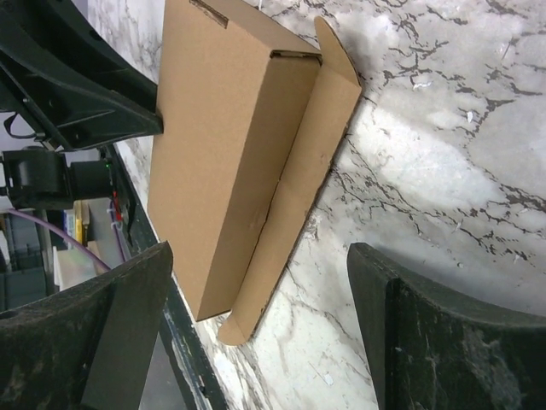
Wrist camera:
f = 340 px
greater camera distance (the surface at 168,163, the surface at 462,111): the surface at 168,163
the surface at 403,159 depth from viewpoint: 132 mm
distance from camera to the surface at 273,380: 238 mm
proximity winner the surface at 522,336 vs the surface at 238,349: the surface at 522,336
